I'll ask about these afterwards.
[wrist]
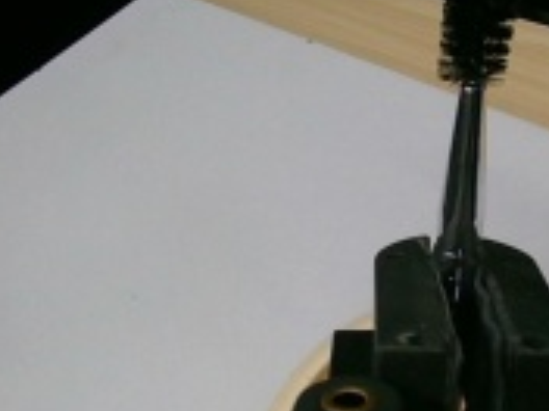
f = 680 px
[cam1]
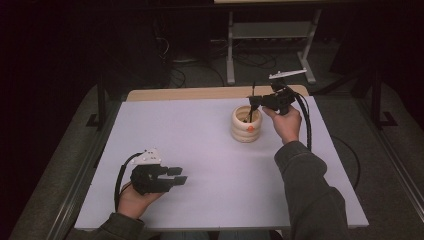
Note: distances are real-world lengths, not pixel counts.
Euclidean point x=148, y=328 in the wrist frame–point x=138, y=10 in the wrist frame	33.7 centimeters
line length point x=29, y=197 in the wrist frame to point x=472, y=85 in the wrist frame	40.6 centimeters
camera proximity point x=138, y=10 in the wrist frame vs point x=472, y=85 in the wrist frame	Point x=472, y=85 in the wrist frame
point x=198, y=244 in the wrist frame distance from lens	36.9 centimeters
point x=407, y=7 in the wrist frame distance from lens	49.0 centimeters
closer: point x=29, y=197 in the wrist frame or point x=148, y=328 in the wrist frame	Point x=148, y=328 in the wrist frame
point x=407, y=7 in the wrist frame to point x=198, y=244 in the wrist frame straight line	24.5 centimeters
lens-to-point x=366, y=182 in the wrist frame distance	35.1 centimeters
